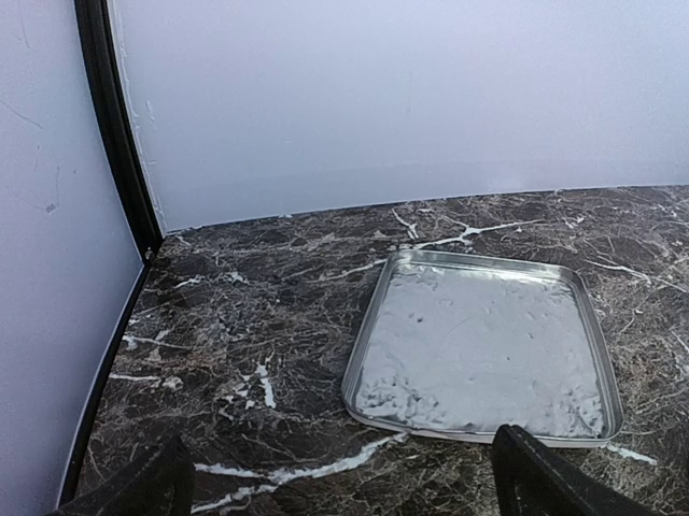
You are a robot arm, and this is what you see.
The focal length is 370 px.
Q: Estimate the camera's range to pixel (394, 71).
a: 23 cm b: 67 cm c: 40 cm d: 14 cm
A: c
Q: From the camera's point of view, is pixel (164, 23) or pixel (630, 328) farther away?
a: pixel (164, 23) b: pixel (630, 328)
A: a
Q: How far away from the viewer does pixel (434, 206) sit?
a: 44 cm b: 141 cm c: 25 cm d: 79 cm
A: a
Q: I want to know how far pixel (114, 318) is from the camera.
a: 34 cm b: 16 cm c: 73 cm
A: a
Q: Pick the farther one: pixel (33, 305) or pixel (249, 69).
a: pixel (33, 305) b: pixel (249, 69)
A: b
Q: Kindly provide the distance between pixel (434, 206) and pixel (33, 305).
a: 23 cm b: 82 cm c: 43 cm d: 155 cm
A: c
Q: How far is pixel (630, 328) to pixel (394, 71)?
a: 37 cm b: 22 cm c: 102 cm d: 61 cm
A: a
